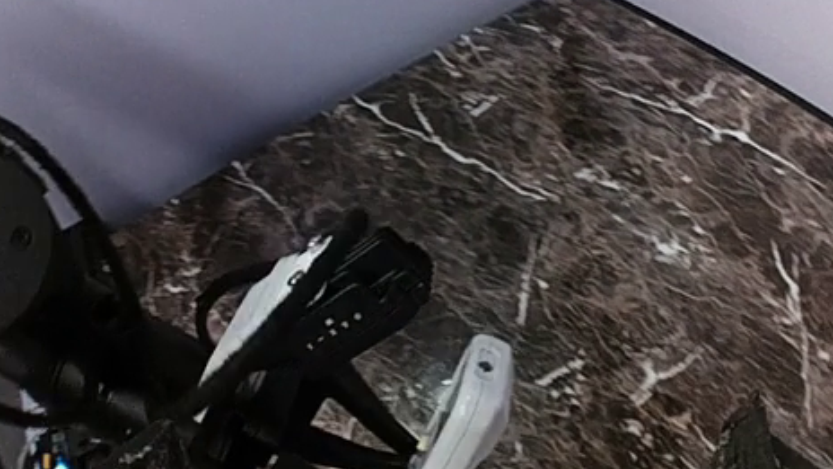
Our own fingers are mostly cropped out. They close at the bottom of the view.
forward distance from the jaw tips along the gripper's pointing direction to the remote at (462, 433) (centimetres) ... 7.0
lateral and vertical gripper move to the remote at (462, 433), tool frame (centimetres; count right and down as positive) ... 0.4, 8.1
